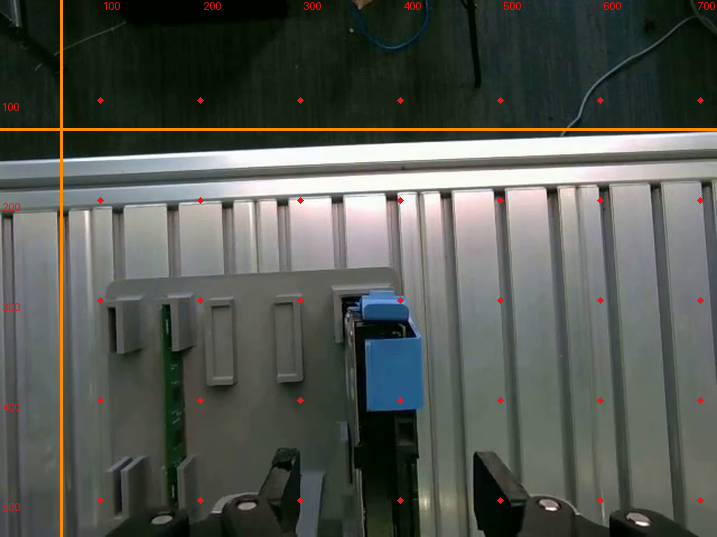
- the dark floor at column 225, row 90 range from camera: 1.132 m
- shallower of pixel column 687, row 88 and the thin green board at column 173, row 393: the thin green board at column 173, row 393
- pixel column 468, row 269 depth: 0.322 m
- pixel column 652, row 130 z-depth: 1.187 m
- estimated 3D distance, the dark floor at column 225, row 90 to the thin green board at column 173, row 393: 1.032 m
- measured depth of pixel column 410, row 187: 0.324 m
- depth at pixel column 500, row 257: 0.327 m
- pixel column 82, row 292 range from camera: 0.311 m
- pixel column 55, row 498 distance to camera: 0.307 m
